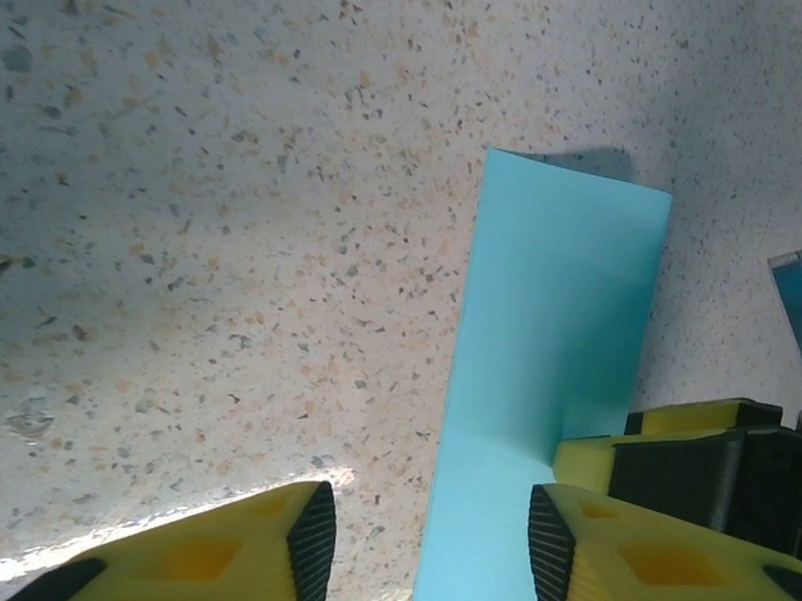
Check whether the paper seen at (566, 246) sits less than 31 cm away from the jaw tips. yes
